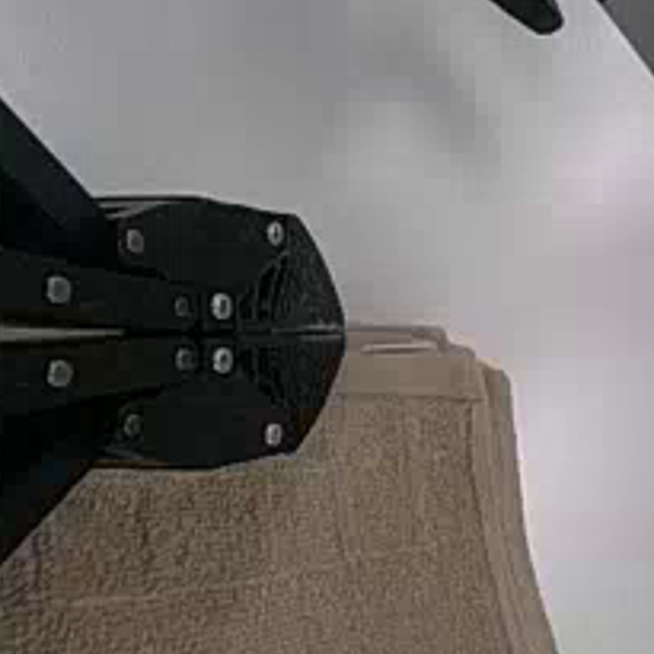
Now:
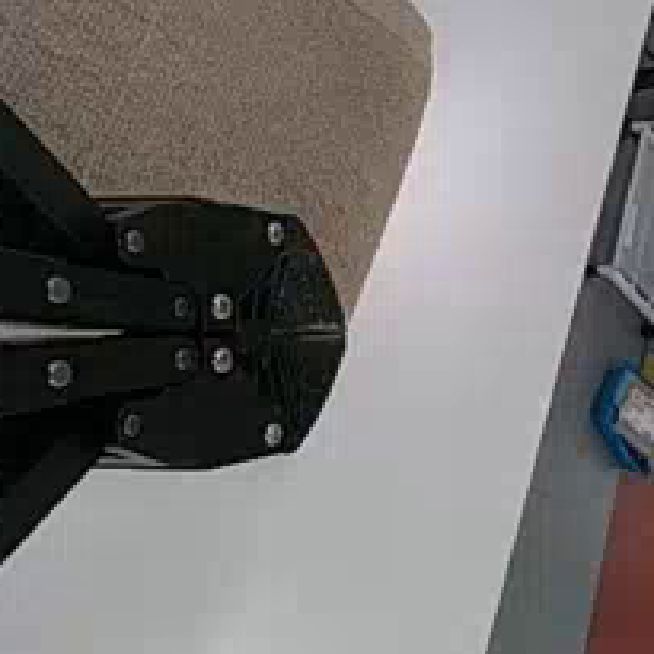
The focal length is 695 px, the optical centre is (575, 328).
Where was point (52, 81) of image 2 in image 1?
[406, 616]
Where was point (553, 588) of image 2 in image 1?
out of view
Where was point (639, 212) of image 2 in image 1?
out of view
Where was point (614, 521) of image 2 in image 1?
out of view
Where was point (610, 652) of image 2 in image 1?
out of view
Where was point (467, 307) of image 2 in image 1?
out of view
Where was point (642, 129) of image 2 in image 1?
out of view
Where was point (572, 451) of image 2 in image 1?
out of view
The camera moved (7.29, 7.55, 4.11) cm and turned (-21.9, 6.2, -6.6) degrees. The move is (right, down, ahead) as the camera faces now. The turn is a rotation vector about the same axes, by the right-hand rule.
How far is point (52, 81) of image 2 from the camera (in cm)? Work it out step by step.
In image 1: (406, 616)
Lens distortion: small
With the camera's turn undone = (406, 616) rotated by (21.9, -6.2, 6.6) degrees = (323, 316)
Disparity in x = 323 - 52 = 271 px
Pixels from centre = 323 - 575 = -252 px
Depth = (focal length × move right - pixels from centre × move ahead) / disparity = (695 × 7.29 - (-252) × 4.11) / 271 = (5066.55 - (-1035.72)) / 271 = 6102.27 / 271 = 22.5 cm
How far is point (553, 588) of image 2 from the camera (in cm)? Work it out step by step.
In image 1: out of view, so can't triangulate
Depth ≈ 190.3 cm
